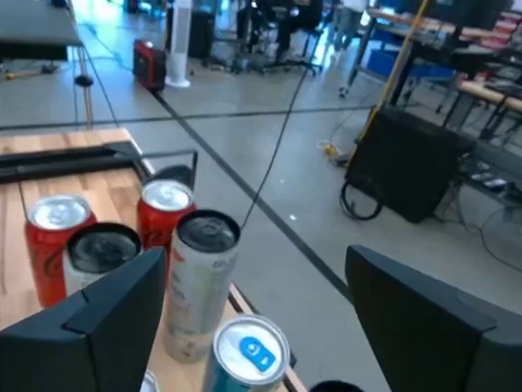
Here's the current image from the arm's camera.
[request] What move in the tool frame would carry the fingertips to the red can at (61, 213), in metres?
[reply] left by 0.166; down by 0.074; forward by 0.208
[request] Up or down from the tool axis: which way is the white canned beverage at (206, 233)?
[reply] down
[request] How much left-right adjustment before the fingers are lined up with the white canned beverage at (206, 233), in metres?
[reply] left by 0.028
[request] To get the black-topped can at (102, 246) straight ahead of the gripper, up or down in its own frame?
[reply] down
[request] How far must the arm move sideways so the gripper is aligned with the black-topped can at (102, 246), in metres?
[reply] left by 0.103
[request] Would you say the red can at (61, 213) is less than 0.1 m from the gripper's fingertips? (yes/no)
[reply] No
